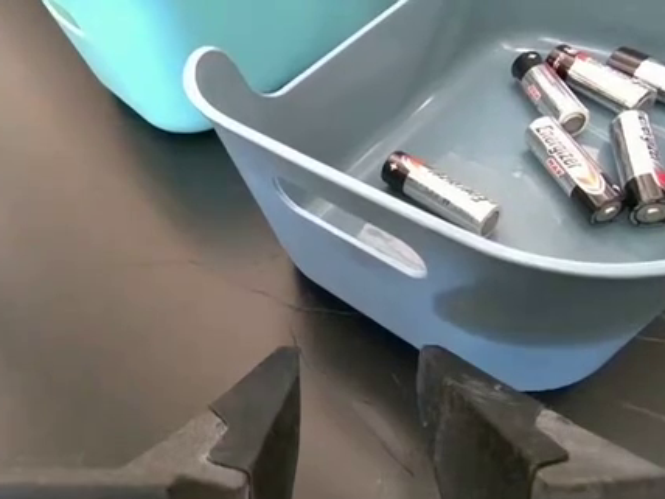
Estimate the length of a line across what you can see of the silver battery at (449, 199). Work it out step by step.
Real span ≈ 5.0 cm
Edge pixels: (386, 164), (496, 225)
Apparent span = √((496 - 386)² + (225 - 164)²) = 126 px
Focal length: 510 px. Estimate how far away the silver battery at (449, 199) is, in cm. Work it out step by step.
Distance from the camera = focal length × real span / apparent span = 510 × 5.0 / 126 = 20.2 cm
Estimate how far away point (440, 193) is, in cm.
18.8
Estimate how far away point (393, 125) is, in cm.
22.7
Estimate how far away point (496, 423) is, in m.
0.07
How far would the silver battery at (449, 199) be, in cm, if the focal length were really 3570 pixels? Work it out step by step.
Distance from the camera = focal length × real span / apparent span = 3570 × 5.0 / 126 = 141.7 cm
